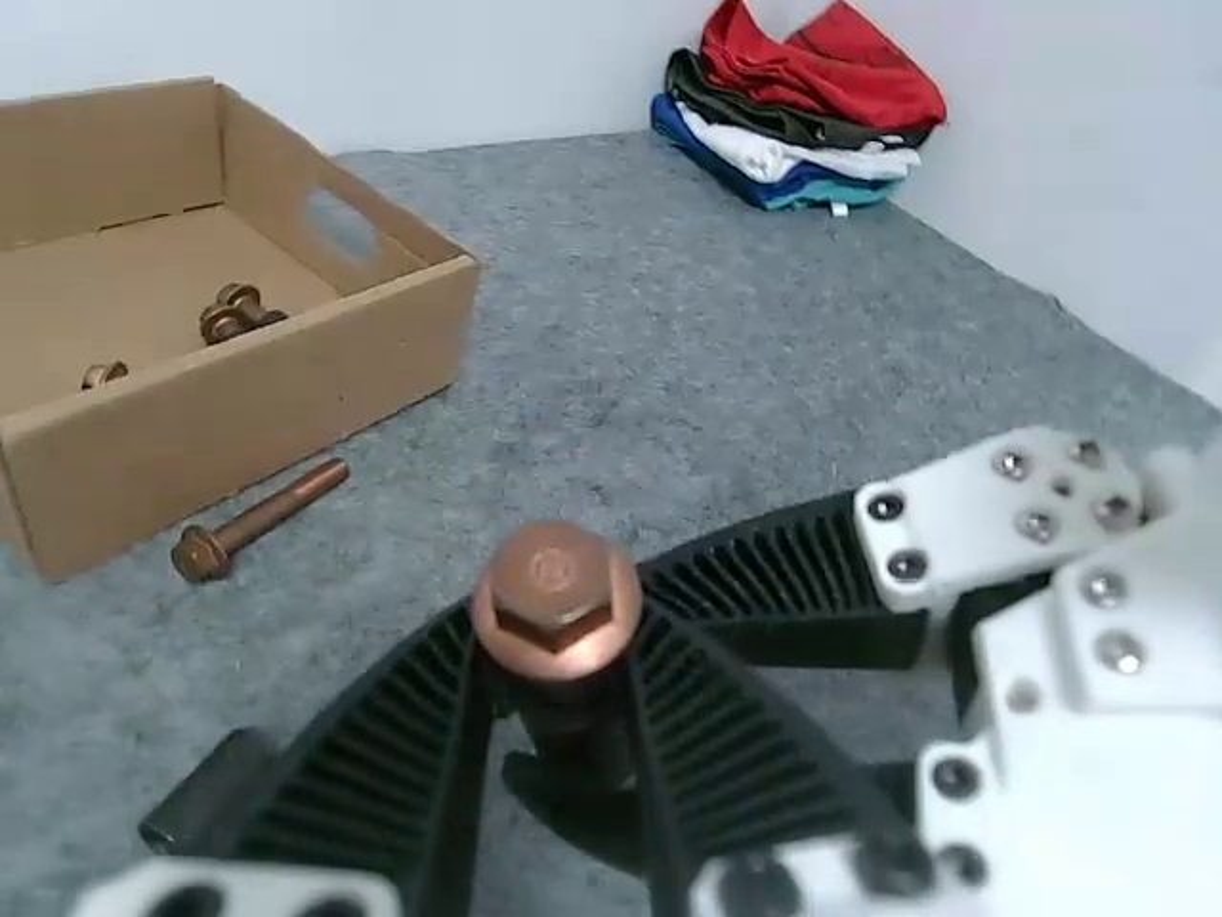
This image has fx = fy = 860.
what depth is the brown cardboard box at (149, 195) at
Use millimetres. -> 430 mm
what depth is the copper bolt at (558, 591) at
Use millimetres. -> 104 mm
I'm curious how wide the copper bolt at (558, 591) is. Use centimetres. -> 2.0 cm
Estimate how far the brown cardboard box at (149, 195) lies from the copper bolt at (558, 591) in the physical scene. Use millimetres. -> 421 mm
